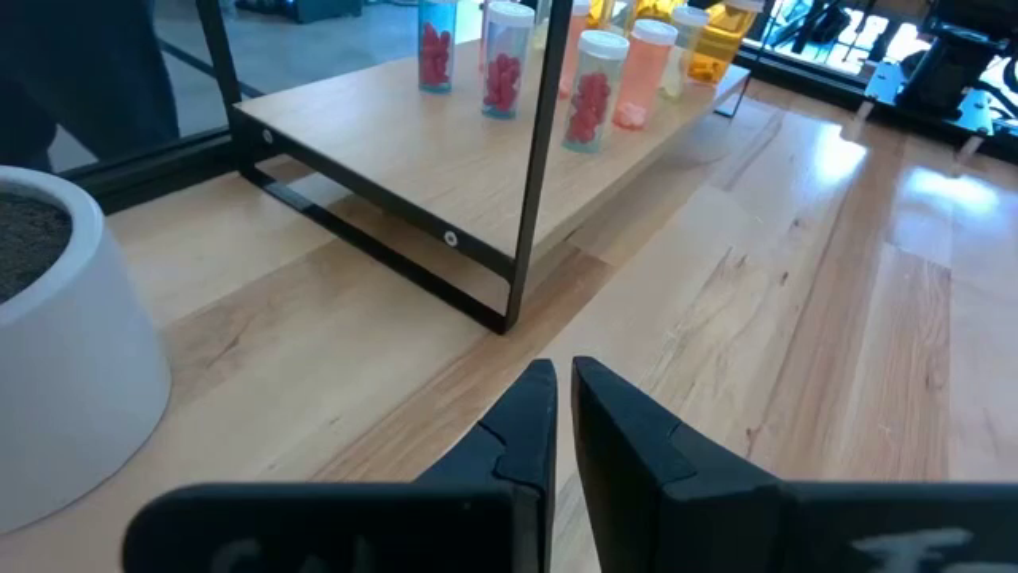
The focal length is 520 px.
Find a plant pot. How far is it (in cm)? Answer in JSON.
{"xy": [64, 344], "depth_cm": 13.7}
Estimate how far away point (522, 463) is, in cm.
6.2
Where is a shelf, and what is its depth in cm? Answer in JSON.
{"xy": [398, 129], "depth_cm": 28.4}
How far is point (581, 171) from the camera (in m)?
0.280
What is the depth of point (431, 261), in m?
0.272
